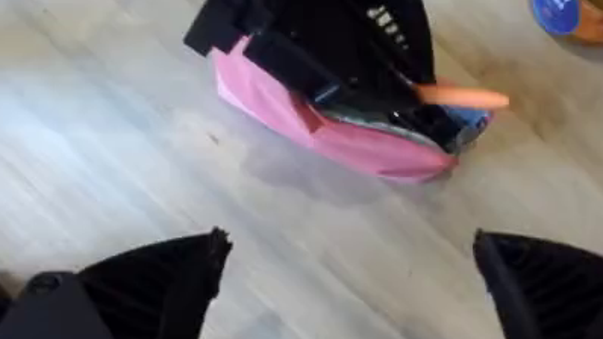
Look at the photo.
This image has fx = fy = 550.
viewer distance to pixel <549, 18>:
51.7 centimeters
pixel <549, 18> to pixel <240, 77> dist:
29.9 centimeters
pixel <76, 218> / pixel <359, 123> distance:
24.0 centimeters
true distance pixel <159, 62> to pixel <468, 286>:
33.1 centimeters
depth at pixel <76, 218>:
46.0 centimeters
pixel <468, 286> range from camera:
46.7 centimeters
